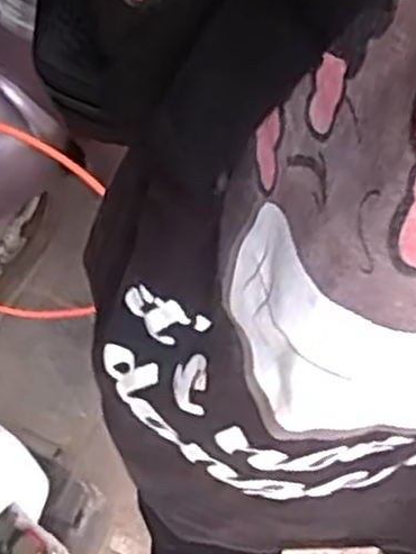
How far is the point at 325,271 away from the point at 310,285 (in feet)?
0.035

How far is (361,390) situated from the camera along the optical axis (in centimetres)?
29.3

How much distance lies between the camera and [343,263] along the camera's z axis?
0.266m

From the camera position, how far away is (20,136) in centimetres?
115.0

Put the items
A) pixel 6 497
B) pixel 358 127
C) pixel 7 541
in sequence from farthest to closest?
pixel 7 541, pixel 6 497, pixel 358 127

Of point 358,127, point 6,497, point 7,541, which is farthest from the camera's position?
point 7,541

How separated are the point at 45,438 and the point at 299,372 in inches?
45.04

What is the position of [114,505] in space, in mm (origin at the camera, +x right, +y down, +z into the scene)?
(-147, 357, 1354)

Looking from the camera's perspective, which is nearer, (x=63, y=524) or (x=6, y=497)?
(x=6, y=497)

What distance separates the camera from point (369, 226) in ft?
0.824

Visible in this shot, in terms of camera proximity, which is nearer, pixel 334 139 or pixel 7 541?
pixel 334 139

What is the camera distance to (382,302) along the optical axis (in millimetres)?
264

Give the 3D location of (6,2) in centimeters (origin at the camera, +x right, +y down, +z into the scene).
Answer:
(-25.4, -34.4, 112.3)

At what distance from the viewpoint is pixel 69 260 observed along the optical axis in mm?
1588

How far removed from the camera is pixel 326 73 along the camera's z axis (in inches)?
10.68

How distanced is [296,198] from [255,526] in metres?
0.274

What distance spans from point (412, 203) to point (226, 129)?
7.7 cm

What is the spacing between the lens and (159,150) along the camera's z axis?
1.064 ft

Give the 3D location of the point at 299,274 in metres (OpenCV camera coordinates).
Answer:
(0.030, -0.001, 0.290)

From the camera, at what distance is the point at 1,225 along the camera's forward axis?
1281mm

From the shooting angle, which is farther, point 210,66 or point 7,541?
point 7,541

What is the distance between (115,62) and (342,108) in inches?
3.21

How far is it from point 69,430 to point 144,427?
988 mm
